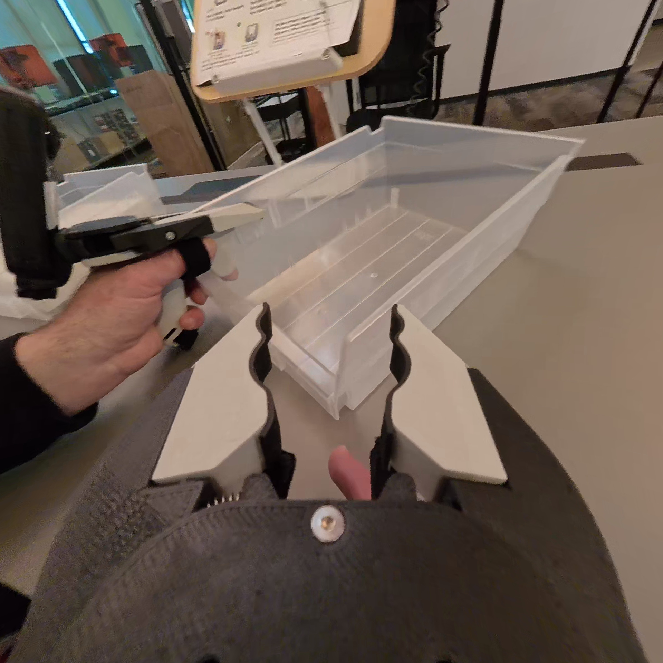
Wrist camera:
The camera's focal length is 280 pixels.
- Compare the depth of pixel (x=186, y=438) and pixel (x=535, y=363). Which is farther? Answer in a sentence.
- When pixel (x=186, y=438) and pixel (x=535, y=363) are compared by camera distance, the farther is pixel (x=535, y=363).
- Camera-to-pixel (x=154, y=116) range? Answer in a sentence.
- The camera sees pixel (x=154, y=116) at a depth of 281.8 centimetres.
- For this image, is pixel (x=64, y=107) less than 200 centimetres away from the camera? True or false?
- false
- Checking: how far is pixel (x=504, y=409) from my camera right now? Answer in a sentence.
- Pixel (x=504, y=409) has a depth from the camera of 7.7 centimetres.
